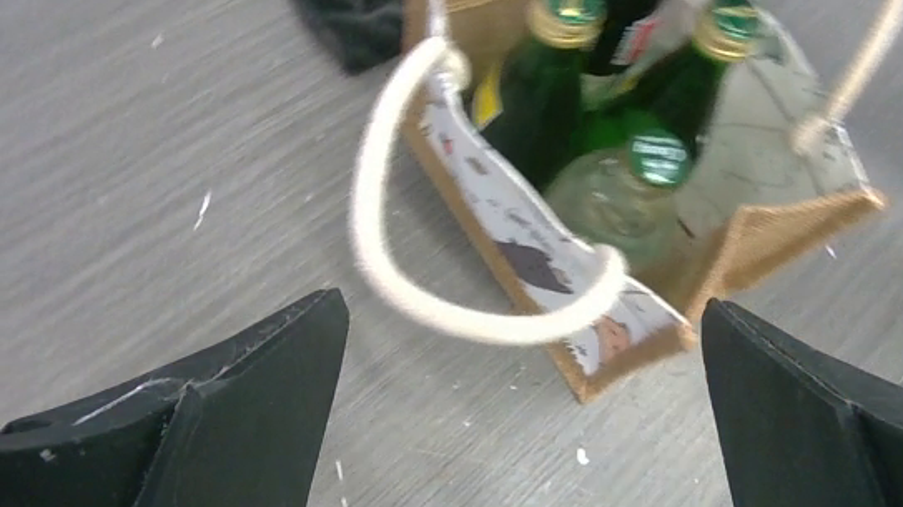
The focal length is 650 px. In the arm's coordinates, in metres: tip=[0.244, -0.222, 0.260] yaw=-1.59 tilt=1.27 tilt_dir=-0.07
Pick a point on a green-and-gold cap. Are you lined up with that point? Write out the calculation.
Green-and-gold cap: pixel (567, 14)
Where the gripper would land if it went straight down: (452, 418)
Gap right in the image ~ 0.026 m
Gap up in the image ~ 0.137 m
Image right, in the arm's axes = (cos(yaw), sin(yaw)) = (cos(-1.59), sin(-1.59)) = (-0.019, -1.000)
Image up, in the arm's axes = (-sin(yaw), cos(yaw)) = (1.000, -0.019)
Move = gap right * image right + gap up * image up = 0.026 * (-0.019, -1.000) + 0.137 * (1.000, -0.019) = (0.137, -0.029) m
New position = tip + move = (0.244, -0.222) + (0.137, -0.029) = (0.381, -0.251) m
Distance to move = sqrt(0.137**2 + (-0.029)**2) = 0.140 m
Lined up (within 0.02 m)? 0.140 >= 0.02, so no
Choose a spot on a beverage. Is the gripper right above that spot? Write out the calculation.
Beverage: pixel (611, 196)
Where the gripper would land if it went straight down: (452, 418)
Gap right in the image ~ 0.056 m
Gap up in the image ~ 0.082 m
Image right, in the arm's axes = (cos(yaw), sin(yaw)) = (cos(-1.59), sin(-1.59)) = (-0.019, -1.000)
Image up, in the arm's axes = (-sin(yaw), cos(yaw)) = (1.000, -0.019)
Move = gap right * image right + gap up * image up = 0.056 * (-0.019, -1.000) + 0.082 * (1.000, -0.019) = (0.081, -0.058) m
New position = tip + move = (0.244, -0.222) + (0.081, -0.058) = (0.325, -0.280) m
Distance to move = sqrt(0.081**2 + (-0.058)**2) = 0.100 m
Lined up (within 0.02 m)? 0.100 >= 0.02, so no
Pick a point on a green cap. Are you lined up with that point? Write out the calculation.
Green cap: pixel (659, 162)
Where the gripper would land if it went straight down: (452, 418)
Gap right in the image ~ 0.068 m
Gap up in the image ~ 0.084 m
Image right, in the arm's axes = (cos(yaw), sin(yaw)) = (cos(-1.59), sin(-1.59)) = (-0.019, -1.000)
Image up, in the arm's axes = (-sin(yaw), cos(yaw)) = (1.000, -0.019)
Move = gap right * image right + gap up * image up = 0.068 * (-0.019, -1.000) + 0.084 * (1.000, -0.019) = (0.083, -0.070) m
New position = tip + move = (0.244, -0.222) + (0.083, -0.070) = (0.327, -0.292) m
Distance to move = sqrt(0.083**2 + (-0.070)**2) = 0.109 m
Lined up (within 0.02 m)? 0.109 >= 0.02, so no
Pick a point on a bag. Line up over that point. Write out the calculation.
Bag: pixel (777, 183)
Where the gripper would land if it went straight down: (452, 418)
Gap right in the image ~ 0.163 m
Gap up in the image ~ 0.116 m
Image right, in the arm's axes = (cos(yaw), sin(yaw)) = (cos(-1.59), sin(-1.59)) = (-0.019, -1.000)
Image up, in the arm's axes = (-sin(yaw), cos(yaw)) = (1.000, -0.019)
Move = gap right * image right + gap up * image up = 0.163 * (-0.019, -1.000) + 0.116 * (1.000, -0.019) = (0.113, -0.165) m
New position = tip + move = (0.244, -0.222) + (0.113, -0.165) = (0.357, -0.387) m
Distance to move = sqrt(0.113**2 + (-0.165)**2) = 0.200 m
Lined up before the move (within 0.02 m)? 0.200 >= 0.02, so no
